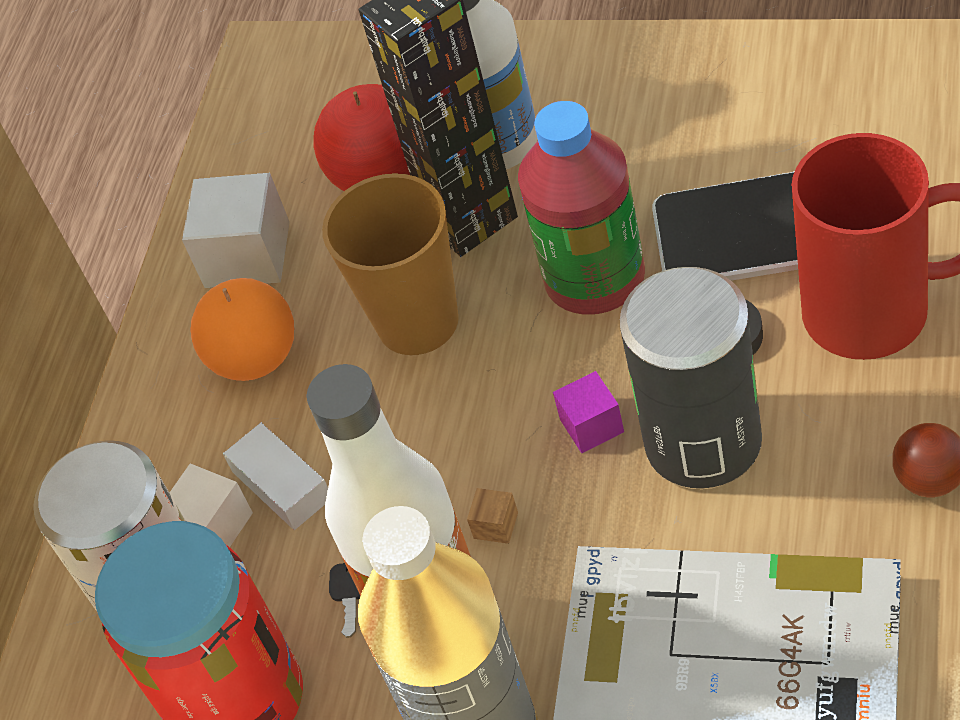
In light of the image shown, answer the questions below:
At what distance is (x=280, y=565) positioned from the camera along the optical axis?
42.59 inches

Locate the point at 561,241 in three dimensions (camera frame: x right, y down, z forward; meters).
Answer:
(0.047, -0.068, 1.096)

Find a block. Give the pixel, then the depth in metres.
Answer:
(492, 515), 1.051 metres

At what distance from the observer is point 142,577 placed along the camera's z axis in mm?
935

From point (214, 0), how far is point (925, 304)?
1500 millimetres

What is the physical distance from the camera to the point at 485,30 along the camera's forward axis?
1.150 m

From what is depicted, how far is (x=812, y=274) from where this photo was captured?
105.4 cm

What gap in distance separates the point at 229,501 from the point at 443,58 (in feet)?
0.910

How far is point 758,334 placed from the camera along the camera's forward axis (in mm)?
1101

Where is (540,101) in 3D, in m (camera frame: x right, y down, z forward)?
(0.040, -0.170, 1.261)

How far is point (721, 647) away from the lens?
38.64 inches

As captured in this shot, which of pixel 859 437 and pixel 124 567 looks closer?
pixel 124 567

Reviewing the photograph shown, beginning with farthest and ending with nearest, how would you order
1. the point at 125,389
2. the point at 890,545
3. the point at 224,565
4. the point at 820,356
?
the point at 125,389 > the point at 820,356 > the point at 890,545 > the point at 224,565

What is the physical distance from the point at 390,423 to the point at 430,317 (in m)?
0.067

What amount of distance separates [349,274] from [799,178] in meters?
0.258

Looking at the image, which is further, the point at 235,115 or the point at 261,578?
the point at 235,115

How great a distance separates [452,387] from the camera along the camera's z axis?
1.134m

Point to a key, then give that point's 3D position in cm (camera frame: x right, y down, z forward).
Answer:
(344,594), at (-7.5, 13.0, 105.9)

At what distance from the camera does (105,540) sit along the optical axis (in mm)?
967
